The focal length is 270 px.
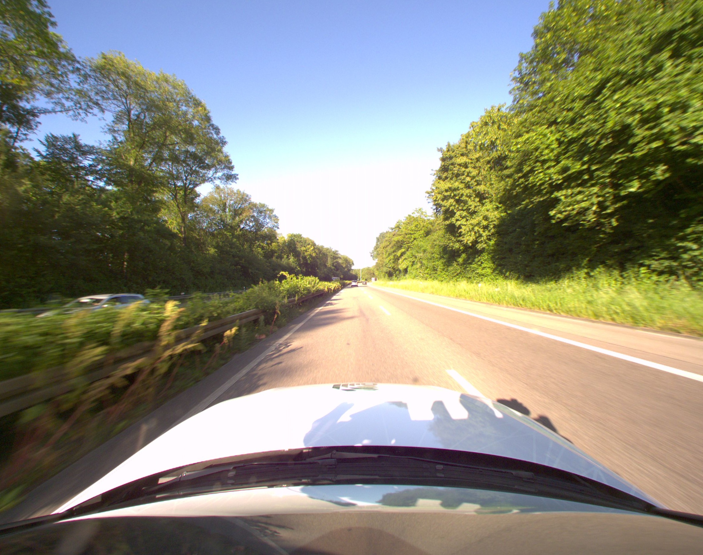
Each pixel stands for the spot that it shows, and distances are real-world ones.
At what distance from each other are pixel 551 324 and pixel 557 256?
10.3m

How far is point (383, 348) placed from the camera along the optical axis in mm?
6133

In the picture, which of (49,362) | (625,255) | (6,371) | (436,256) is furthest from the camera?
(436,256)

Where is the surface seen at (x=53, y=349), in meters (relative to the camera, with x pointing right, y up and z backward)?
(-2.89, -0.69, -2.65)

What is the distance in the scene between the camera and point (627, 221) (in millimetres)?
11910

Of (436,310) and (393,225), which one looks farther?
(393,225)

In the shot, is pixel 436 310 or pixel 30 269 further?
pixel 30 269

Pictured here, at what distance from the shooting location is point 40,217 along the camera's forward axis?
1578cm

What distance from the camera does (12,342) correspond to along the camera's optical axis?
7.88ft

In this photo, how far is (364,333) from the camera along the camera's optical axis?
8023mm

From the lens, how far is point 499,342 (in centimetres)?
660

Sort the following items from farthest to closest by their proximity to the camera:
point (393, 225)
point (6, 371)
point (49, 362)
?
point (393, 225) → point (49, 362) → point (6, 371)

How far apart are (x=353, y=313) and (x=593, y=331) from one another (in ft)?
28.0

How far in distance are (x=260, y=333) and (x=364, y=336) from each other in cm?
290

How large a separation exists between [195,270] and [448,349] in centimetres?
3546

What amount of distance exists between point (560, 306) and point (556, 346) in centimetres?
646

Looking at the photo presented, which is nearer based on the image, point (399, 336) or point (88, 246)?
point (399, 336)

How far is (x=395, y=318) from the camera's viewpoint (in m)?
10.9

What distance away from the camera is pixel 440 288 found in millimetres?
27057

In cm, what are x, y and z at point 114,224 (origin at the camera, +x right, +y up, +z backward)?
(-1766, 388, -2037)

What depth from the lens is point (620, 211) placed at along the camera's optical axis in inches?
468

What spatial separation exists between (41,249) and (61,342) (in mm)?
20776

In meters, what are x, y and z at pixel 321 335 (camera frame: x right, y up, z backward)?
(-0.83, -1.62, -7.73)
